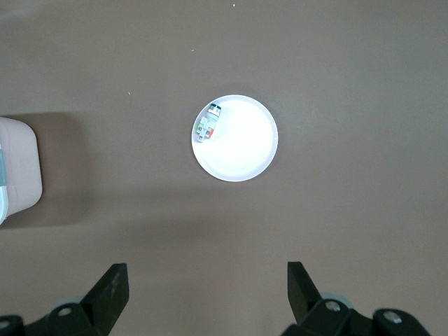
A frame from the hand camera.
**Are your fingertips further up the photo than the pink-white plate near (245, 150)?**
No

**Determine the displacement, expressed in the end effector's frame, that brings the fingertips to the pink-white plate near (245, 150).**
5.8 centimeters right; 5.1 centimeters up; 44.0 centimeters forward

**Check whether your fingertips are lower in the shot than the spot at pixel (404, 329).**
No

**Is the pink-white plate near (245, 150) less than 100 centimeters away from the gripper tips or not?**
Yes

